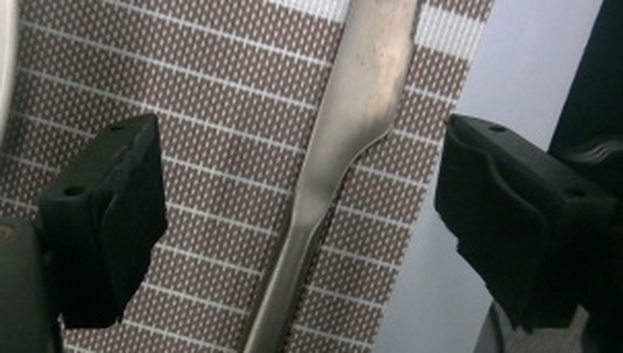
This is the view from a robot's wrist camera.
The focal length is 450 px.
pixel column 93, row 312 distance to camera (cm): 7.3
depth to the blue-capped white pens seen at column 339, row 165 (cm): No blue-capped white pens in view.
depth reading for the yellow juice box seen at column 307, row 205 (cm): No yellow juice box in this image.
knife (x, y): column 329, row 151
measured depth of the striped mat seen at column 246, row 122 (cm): 13.2
